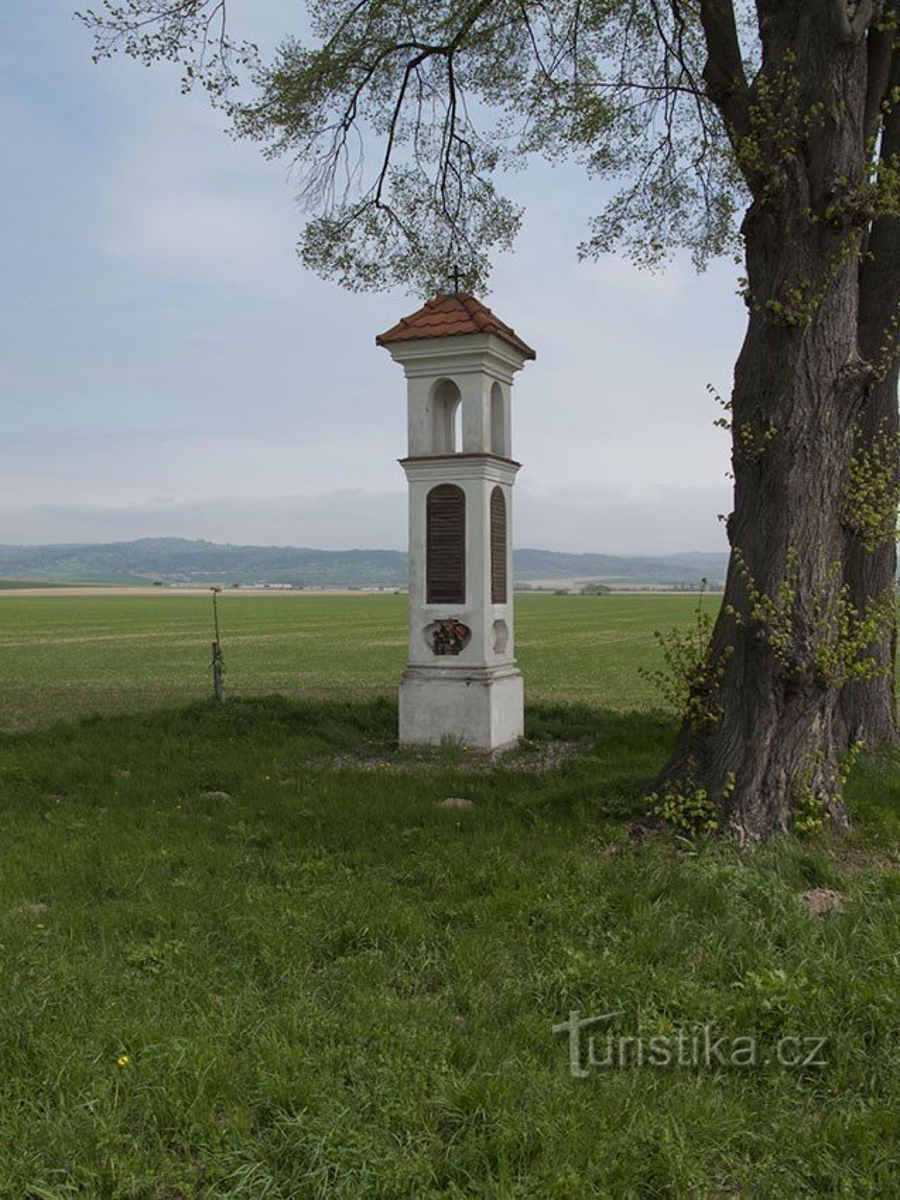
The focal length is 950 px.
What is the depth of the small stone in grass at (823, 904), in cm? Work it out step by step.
Edges: (800, 902), (846, 902)
Actual size: about 24.9 cm
Size in the image = 846 - 800 = 46 px
Distance = focal length * actual size / size in the image = 950 * 24.9 / 46 = 514.2 cm
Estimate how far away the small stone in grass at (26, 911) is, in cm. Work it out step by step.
Edges: (9, 912), (47, 910)
Actual size: about 20.6 cm
Size in the image = sqrt((47 - 9)^2 + (912 - 910)^2) = 38 px
Distance = focal length * actual size / size in the image = 950 * 20.6 / 38 = 515.0 cm
